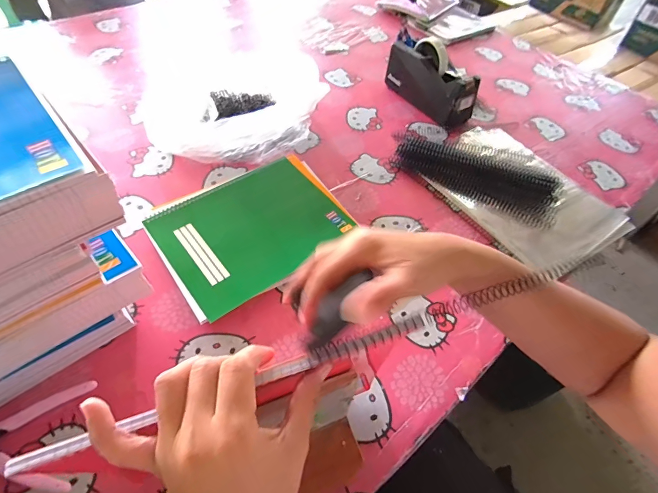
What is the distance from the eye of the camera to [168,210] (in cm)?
54.7

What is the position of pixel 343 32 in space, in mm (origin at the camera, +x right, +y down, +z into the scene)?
(39, -566, 978)

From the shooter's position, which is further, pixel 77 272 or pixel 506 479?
pixel 506 479

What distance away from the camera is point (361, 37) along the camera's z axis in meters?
0.980

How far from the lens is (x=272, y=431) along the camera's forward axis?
0.688ft

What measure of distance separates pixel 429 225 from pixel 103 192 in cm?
44.8

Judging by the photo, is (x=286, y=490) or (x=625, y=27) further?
(x=625, y=27)

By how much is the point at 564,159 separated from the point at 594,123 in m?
0.173

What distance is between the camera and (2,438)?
0.365 meters

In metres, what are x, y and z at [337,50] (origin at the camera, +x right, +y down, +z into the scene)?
(0.022, -0.493, 0.926)

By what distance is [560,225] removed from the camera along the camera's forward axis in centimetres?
59.7

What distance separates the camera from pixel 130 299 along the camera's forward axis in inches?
15.55

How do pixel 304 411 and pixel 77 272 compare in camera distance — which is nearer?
pixel 304 411

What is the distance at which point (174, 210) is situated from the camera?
1.798ft

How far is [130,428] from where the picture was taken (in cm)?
20.2

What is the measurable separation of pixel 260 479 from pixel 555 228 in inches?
23.33

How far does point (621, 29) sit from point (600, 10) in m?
0.213

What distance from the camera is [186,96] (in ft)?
2.387

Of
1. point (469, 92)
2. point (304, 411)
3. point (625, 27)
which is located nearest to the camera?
point (304, 411)

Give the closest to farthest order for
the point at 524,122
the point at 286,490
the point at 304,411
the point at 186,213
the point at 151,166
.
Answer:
the point at 286,490
the point at 304,411
the point at 186,213
the point at 151,166
the point at 524,122

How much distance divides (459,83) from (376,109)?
16.7 centimetres

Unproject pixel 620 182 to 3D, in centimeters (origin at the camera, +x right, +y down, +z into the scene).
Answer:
(54.0, -11.9, 68.3)

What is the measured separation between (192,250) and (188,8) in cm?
88.7
